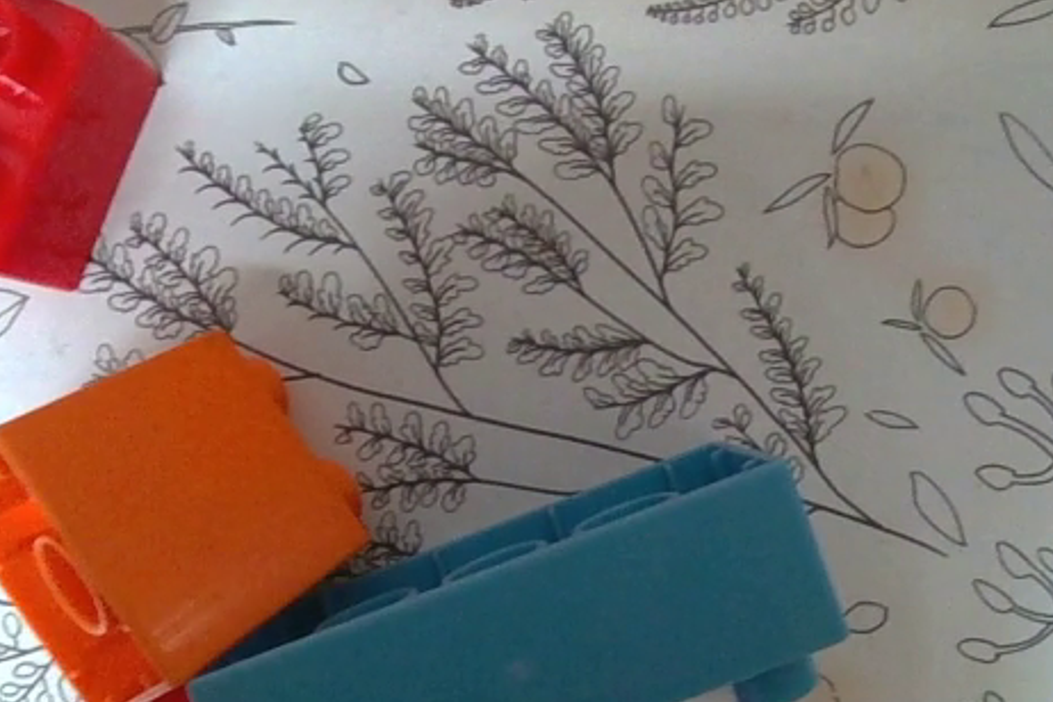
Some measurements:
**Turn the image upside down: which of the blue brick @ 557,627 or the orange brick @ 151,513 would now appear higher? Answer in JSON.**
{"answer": "the blue brick"}

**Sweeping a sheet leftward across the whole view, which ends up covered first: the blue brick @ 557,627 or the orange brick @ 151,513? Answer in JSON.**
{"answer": "the blue brick"}

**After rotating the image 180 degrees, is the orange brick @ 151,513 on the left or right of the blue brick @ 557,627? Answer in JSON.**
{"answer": "right"}

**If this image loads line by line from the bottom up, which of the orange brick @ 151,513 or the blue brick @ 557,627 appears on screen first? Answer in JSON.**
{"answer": "the blue brick"}

